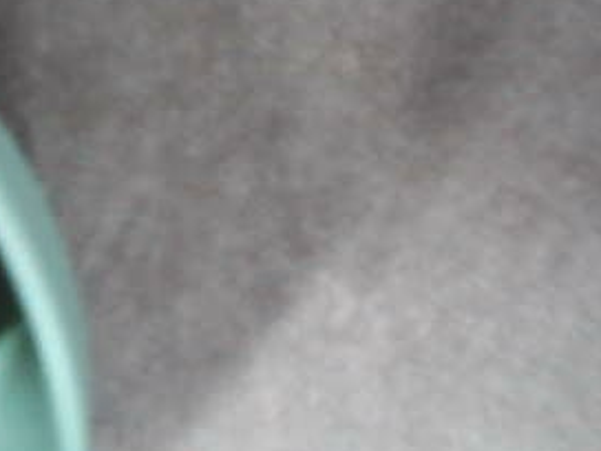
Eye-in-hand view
Operator: I'd like to know the distance between pixel (341, 445) and pixel (85, 120). Give it in cm.
Robot: Just about 6.6 centimetres.
Operator: Distance of pixel (259, 184) from the lens? Give it in cm.
Robot: It's about 15.0 centimetres away.
Operator: Depth estimate for pixel (449, 56), please. Give it in cm.
Robot: Around 14.6 centimetres.
Operator: distance camera pixel (14, 363)
Give it in cm.
Robot: The camera is 15.7 centimetres from pixel (14, 363).
Operator: How far does pixel (277, 354) lie from the point of view of this shot? Give it in cm.
Robot: It's about 15.7 centimetres away.
